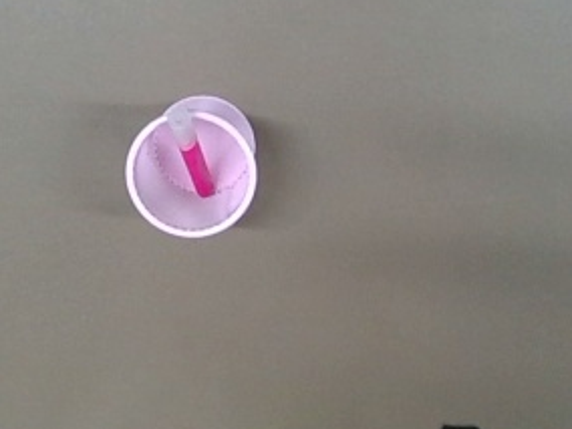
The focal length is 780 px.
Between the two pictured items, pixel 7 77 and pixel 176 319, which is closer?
pixel 7 77

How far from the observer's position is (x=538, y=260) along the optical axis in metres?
0.663

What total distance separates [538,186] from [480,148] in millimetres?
59

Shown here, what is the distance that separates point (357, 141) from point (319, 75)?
0.062 metres

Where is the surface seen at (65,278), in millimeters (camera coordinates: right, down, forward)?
(-189, 55, 666)

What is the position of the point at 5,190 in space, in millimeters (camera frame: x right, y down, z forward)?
(-235, -20, 643)

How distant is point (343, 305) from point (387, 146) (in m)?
0.142

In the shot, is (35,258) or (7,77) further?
(35,258)

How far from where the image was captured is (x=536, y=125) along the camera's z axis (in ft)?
2.071

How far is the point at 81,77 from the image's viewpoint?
618mm

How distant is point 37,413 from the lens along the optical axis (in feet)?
2.300

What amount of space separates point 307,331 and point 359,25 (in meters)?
0.262

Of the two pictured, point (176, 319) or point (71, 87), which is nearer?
point (71, 87)

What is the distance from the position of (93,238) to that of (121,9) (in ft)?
0.630

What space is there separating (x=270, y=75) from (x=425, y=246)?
0.193 m

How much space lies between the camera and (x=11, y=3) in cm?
60.1

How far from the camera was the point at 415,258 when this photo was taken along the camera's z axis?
662 mm

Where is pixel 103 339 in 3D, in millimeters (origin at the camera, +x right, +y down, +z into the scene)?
(-159, 108, 681)

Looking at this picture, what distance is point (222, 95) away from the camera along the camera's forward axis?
62.2 cm

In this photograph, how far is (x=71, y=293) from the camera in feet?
2.195

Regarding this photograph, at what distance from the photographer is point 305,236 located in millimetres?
656
